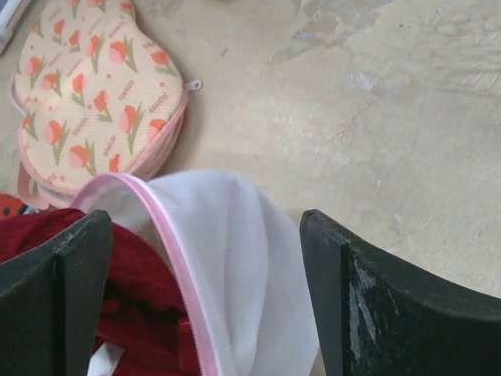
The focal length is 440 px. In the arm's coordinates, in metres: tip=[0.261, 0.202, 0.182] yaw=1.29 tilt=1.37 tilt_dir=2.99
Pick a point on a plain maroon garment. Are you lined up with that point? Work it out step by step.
Plain maroon garment: at (144, 324)
Where the gripper would land if it went straight down: (351, 291)
Offset right in the picture ≈ -0.061 m
Offset up in the picture ≈ -0.028 m
Picture right, in the arm's axes = (cos(yaw), sin(yaw)) = (cos(1.29), sin(1.29)) = (0.277, 0.961)
Picture up, in the arm's axes = (-sin(yaw), cos(yaw)) = (-0.961, 0.277)
Move = offset right · picture right + offset up · picture up = -0.061 · (0.277, 0.961) + (-0.028) · (-0.961, 0.277) = (0.010, -0.066) m
New position = tip + move = (0.261, 0.202) + (0.010, -0.066) = (0.271, 0.136) m
Length of the move = √(0.010² + (-0.066)²) = 0.067 m
Lined up (within 0.02 m)? 0.067 ≥ 0.02, so no
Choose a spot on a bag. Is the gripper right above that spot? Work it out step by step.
Bag: at (97, 86)
Where the gripper would land if it went straight down: (351, 291)
Offset right in the picture ≈ -0.214 m
Offset up in the picture ≈ 0.218 m
Picture right, in the arm's axes = (cos(yaw), sin(yaw)) = (cos(1.29), sin(1.29)) = (0.277, 0.961)
Picture up, in the arm's axes = (-sin(yaw), cos(yaw)) = (-0.961, 0.277)
Move = offset right · picture right + offset up · picture up = -0.214 · (0.277, 0.961) + 0.218 · (-0.961, 0.277) = (-0.269, -0.145) m
New position = tip + move = (0.261, 0.202) + (-0.269, -0.145) = (-0.008, 0.057) m
Length of the move = √((-0.269)² + (-0.145)²) = 0.306 m
Lined up (within 0.02 m)? 0.306 ≥ 0.02, so no
